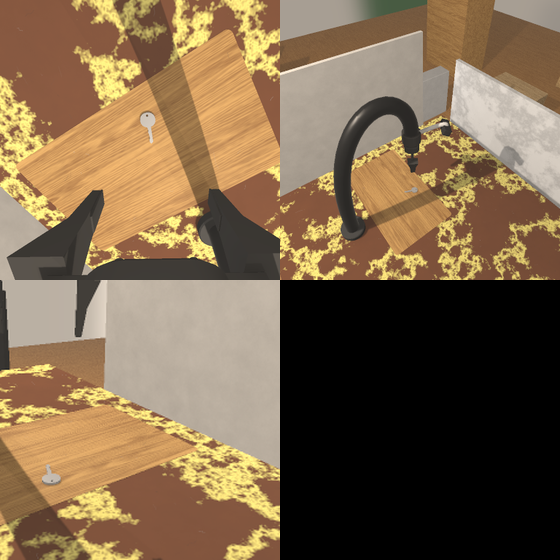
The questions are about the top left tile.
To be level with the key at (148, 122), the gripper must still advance 8.0 in.
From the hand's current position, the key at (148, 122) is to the left.
